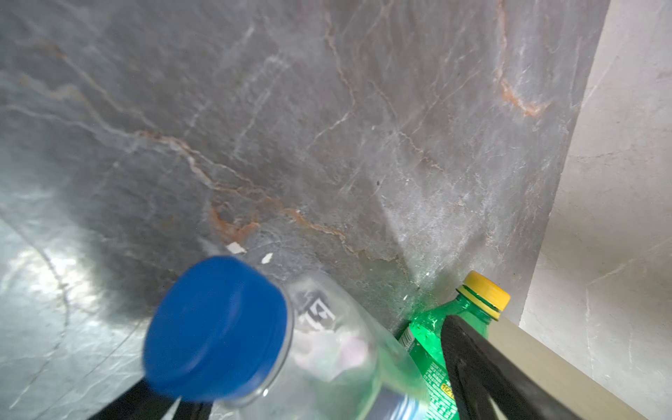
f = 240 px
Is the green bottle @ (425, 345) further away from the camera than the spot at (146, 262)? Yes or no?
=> Yes
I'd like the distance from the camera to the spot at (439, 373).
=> 16.2 cm
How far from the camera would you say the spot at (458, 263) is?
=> 20.4 cm
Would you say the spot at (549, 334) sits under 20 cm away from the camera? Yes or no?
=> No
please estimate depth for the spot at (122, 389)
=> 8.9 cm
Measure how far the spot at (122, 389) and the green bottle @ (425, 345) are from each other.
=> 17.4 cm
